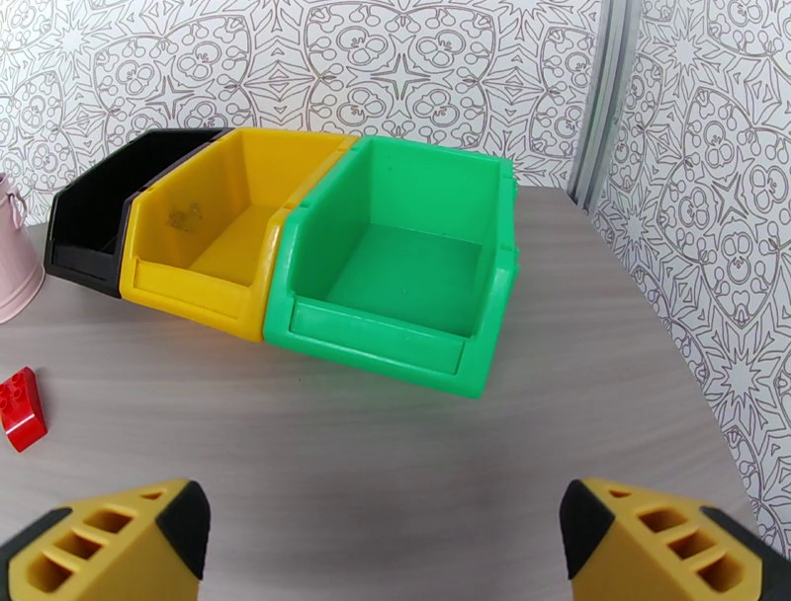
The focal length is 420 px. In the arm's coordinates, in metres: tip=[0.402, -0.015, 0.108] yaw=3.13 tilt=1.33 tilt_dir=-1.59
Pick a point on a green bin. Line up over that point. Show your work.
Green bin: pixel (405, 263)
Where the gripper would land: (396, 580)
Error right in the image ≈ 0.009 m
Error up in the image ≈ 0.223 m
Image right, in the arm's axes = (cos(yaw), sin(yaw)) = (cos(3.13), sin(3.13)) = (-1.000, 0.012)
Image up, in the arm's axes = (-sin(yaw), cos(yaw)) = (-0.012, -1.000)
Move = error right × image right + error up × image up = 0.009 × (-1.000, 0.012) + 0.223 × (-0.012, -1.000) = (-0.012, -0.223) m
Goal = tip + move = (0.402, -0.015) + (-0.012, -0.223) = (0.390, -0.238) m
Length of the move = √((-0.012)² + (-0.223)²) = 0.223 m
Lined up before moving (within 0.02 m)? 0.223 ≥ 0.02, so no
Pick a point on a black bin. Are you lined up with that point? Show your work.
Black bin: pixel (109, 222)
Where the gripper would land: (396, 580)
Error right in the image ≈ -0.255 m
Error up in the image ≈ 0.240 m
Image right, in the arm's axes = (cos(yaw), sin(yaw)) = (cos(3.13), sin(3.13)) = (-1.000, 0.012)
Image up, in the arm's axes = (-sin(yaw), cos(yaw)) = (-0.012, -1.000)
Move = error right × image right + error up × image up = -0.255 × (-1.000, 0.012) + 0.240 × (-0.012, -1.000) = (0.252, -0.243) m
Goal = tip + move = (0.402, -0.015) + (0.252, -0.243) = (0.654, -0.258) m
Length of the move = √(0.252² + (-0.243)²) = 0.350 m
Lined up (within 0.02 m)? 0.350 ≥ 0.02, so no
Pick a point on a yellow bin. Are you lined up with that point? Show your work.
Yellow bin: pixel (227, 227)
Where the gripper would land: (396, 580)
Error right in the image ≈ -0.144 m
Error up in the image ≈ 0.264 m
Image right, in the arm's axes = (cos(yaw), sin(yaw)) = (cos(3.13), sin(3.13)) = (-1.000, 0.012)
Image up, in the arm's axes = (-sin(yaw), cos(yaw)) = (-0.012, -1.000)
Move = error right × image right + error up × image up = -0.144 × (-1.000, 0.012) + 0.264 × (-0.012, -1.000) = (0.141, -0.266) m
Goal = tip + move = (0.402, -0.015) + (0.141, -0.266) = (0.543, -0.281) m
Length of the move = √(0.141² + (-0.266)²) = 0.301 m
Lined up (within 0.02 m)? 0.301 ≥ 0.02, so no
